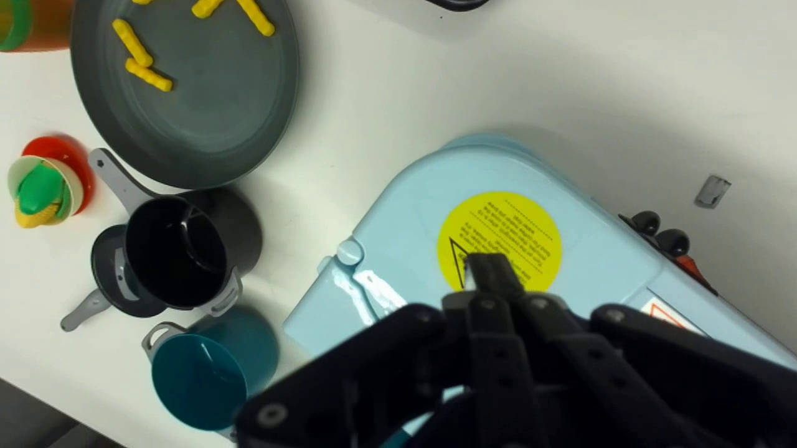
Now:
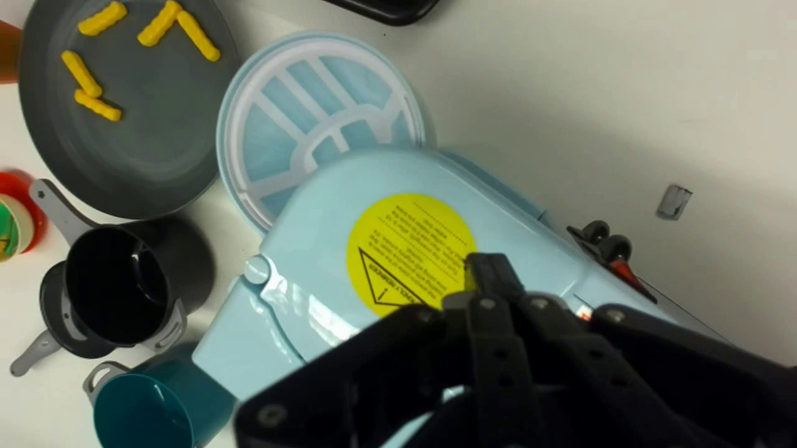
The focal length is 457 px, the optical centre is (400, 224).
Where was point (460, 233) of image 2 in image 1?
[547, 229]
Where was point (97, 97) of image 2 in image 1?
[148, 67]
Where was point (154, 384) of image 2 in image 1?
[201, 344]
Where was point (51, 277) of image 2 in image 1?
[103, 241]
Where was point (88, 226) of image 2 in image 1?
[148, 196]
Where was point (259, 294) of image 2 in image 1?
[351, 274]
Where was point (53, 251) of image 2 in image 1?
[103, 215]
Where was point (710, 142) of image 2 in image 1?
[753, 136]
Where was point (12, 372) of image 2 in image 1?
[63, 327]
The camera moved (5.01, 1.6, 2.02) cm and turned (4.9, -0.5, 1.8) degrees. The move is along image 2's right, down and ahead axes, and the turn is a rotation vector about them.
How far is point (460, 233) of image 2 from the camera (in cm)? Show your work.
Same point in image 1: (547, 229)
Lens distortion: small
Without the rotation = (547, 229) rotated by (-4.9, 0.5, -1.8) degrees = (553, 264)
Shift in x = 553 - 460 = 93 px
Pixels from centre = 553 - 400 = 153 px
Depth = (focal length * move right - pixels from centre * move ahead) / shift = (457 * 5.01 - 153 * 2.02) / 93 = (2289.57 - 309.06) / 93 = 1980.51 / 93 = 21.3 cm
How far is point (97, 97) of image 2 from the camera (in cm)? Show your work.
Same point in image 1: (148, 67)
Lens distortion: small
Without the rotation = (148, 67) rotated by (-4.9, 0.5, -1.8) degrees = (155, 118)
Shift in x = 155 - 97 = 58 px
Pixels from centre = 155 - 400 = -245 px
Depth = (focal length * move right - pixels from centre * move ahead) / shift = (457 * 5.01 - (-245) * 2.02) / 58 = (2289.57 - (-494.9)) / 58 = 2784.47 / 58 = 48.0 cm
